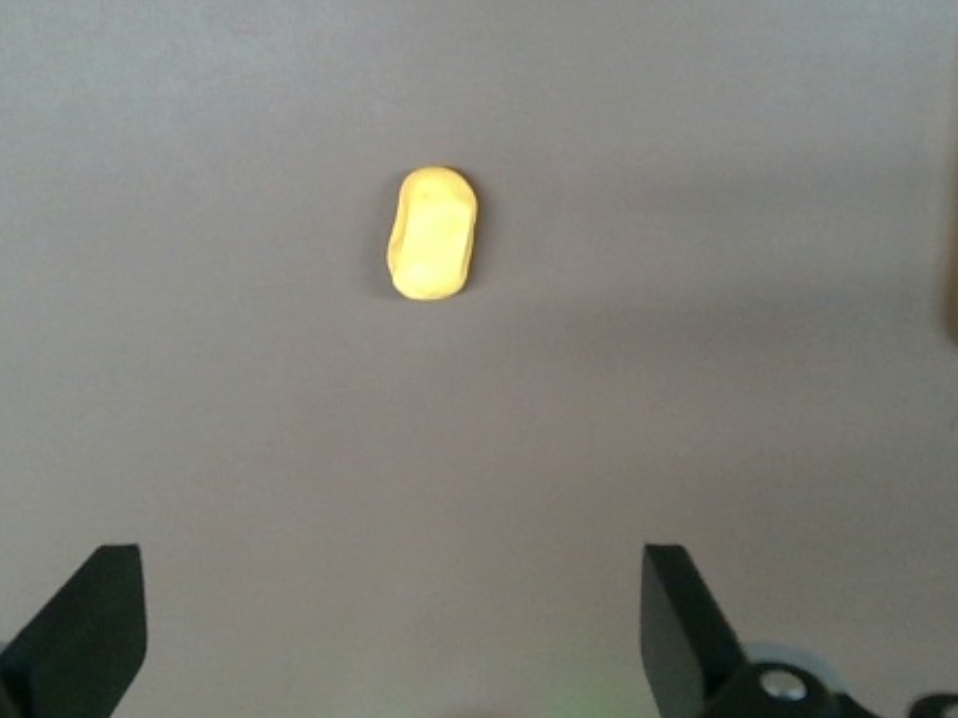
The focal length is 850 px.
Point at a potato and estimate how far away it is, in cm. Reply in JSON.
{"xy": [433, 232], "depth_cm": 58.0}
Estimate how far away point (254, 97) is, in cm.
61.0
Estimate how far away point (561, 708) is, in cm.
71.0
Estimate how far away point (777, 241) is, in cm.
61.7
